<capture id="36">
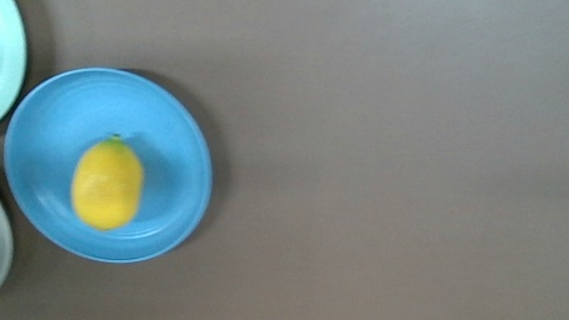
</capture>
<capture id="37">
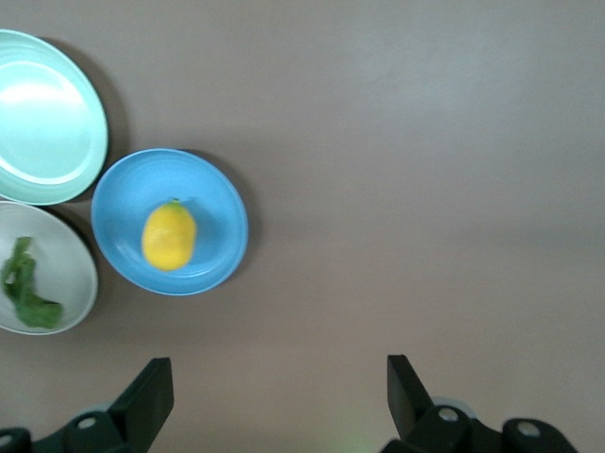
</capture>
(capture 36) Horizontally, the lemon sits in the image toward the left.
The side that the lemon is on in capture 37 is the left.
